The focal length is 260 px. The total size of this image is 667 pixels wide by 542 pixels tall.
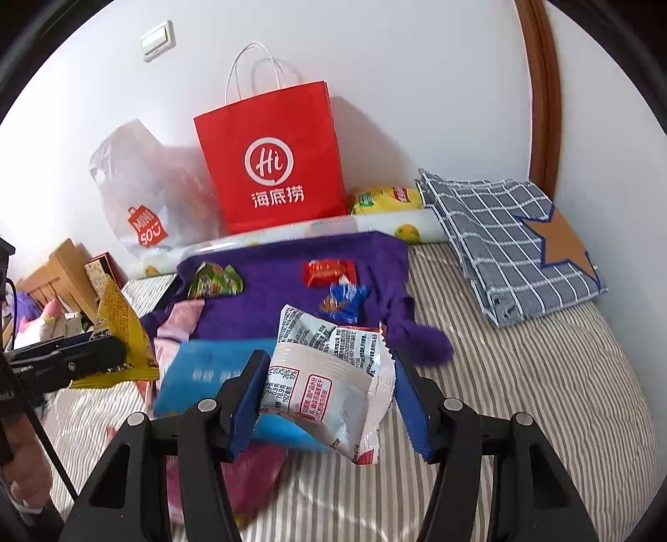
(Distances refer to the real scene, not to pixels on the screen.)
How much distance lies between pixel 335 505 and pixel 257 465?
0.217 ft

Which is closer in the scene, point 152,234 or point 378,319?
point 378,319

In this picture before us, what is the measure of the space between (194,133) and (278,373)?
0.549 m

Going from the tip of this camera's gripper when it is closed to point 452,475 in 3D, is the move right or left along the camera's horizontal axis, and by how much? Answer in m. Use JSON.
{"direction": "right", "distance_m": 0.029}

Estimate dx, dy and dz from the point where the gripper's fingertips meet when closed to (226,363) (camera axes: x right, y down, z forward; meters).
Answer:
(-0.084, 0.023, 0.062)

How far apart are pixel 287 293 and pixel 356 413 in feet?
0.836

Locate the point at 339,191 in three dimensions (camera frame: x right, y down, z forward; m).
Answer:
(0.016, -0.161, 0.399)

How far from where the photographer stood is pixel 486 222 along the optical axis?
1.121 ft

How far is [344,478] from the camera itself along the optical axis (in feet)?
0.524

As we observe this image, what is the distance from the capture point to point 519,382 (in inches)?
7.44

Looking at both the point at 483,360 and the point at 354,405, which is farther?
the point at 483,360

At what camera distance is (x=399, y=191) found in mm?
458

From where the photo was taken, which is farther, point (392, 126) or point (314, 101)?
point (392, 126)

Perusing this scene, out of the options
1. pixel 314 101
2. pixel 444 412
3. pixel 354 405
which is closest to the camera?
pixel 444 412

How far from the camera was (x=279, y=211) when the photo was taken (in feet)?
1.396

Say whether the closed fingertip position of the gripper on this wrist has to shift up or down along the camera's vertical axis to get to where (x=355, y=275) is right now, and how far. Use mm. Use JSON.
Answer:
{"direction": "up", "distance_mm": 55}

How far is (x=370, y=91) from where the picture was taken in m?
0.365

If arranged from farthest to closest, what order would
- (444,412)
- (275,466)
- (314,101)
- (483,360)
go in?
(314,101) → (483,360) → (275,466) → (444,412)

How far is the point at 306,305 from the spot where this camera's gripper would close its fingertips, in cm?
18.6

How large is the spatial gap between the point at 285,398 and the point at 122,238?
1.927ft

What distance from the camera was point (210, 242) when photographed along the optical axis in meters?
0.413

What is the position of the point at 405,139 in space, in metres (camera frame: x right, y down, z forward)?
(0.148, -0.294, 0.425)

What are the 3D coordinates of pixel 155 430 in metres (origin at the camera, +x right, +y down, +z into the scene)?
(-0.057, 0.046, 0.061)

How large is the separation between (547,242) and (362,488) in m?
0.418

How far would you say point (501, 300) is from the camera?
23.6 cm

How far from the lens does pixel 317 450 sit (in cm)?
18.0

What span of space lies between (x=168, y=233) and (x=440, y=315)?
1.569 ft
